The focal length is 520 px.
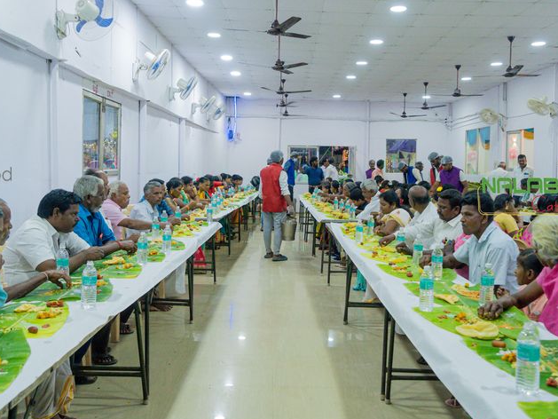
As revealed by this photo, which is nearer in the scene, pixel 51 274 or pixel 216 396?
pixel 51 274

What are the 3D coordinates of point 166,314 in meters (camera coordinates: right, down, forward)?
(-1.09, 1.01, 5.08)

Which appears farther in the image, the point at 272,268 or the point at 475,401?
the point at 272,268

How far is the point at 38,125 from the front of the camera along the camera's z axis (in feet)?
15.5

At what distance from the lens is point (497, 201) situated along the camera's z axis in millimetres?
4860

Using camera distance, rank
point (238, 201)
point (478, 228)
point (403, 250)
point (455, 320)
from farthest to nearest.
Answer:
point (238, 201)
point (403, 250)
point (478, 228)
point (455, 320)

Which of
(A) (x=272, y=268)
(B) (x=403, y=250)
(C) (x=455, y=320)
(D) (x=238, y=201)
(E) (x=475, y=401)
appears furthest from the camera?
(D) (x=238, y=201)

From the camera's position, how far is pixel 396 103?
17.0m

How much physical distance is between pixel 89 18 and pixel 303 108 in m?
12.5

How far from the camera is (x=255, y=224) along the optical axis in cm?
1291

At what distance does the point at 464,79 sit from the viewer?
12542 mm

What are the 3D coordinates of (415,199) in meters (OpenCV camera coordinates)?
(1.23, -0.09, 4.73)

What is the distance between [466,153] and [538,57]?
610 centimetres

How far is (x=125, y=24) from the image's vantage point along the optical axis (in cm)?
704

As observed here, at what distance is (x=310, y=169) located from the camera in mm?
13007

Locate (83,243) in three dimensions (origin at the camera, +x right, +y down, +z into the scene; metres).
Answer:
(-1.36, 0.24, 3.65)

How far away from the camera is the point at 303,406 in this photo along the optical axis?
3182mm

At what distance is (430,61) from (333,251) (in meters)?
4.77

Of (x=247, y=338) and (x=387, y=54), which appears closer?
(x=247, y=338)

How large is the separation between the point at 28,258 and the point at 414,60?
30.4 ft

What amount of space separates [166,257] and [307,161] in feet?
44.6

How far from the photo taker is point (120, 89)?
6.91 metres

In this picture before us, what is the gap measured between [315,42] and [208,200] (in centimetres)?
337
